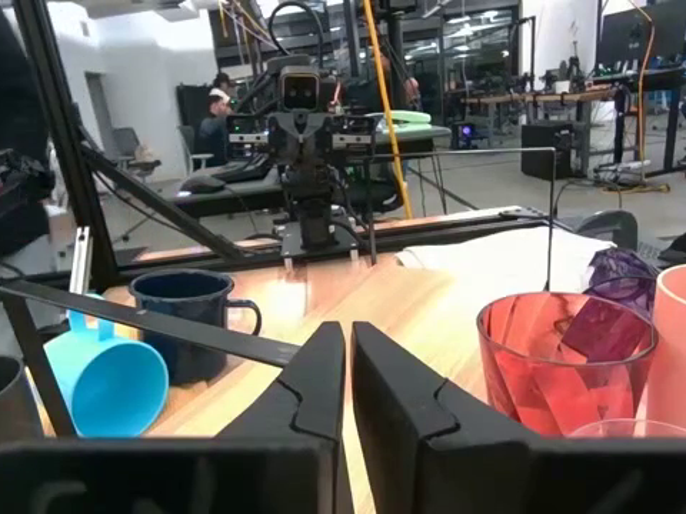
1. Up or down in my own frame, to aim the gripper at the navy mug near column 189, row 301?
Down.
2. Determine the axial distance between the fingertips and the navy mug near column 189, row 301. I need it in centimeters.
~28.7 cm.
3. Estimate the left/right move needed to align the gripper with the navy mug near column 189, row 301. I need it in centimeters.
11.8 cm to the left.
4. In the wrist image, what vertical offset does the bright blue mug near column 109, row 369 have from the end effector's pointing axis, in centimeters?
15.5 cm down.
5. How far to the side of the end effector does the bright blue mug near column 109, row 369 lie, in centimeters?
16.9 cm to the left.
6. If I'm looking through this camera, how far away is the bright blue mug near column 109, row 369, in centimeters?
~36.9 cm.
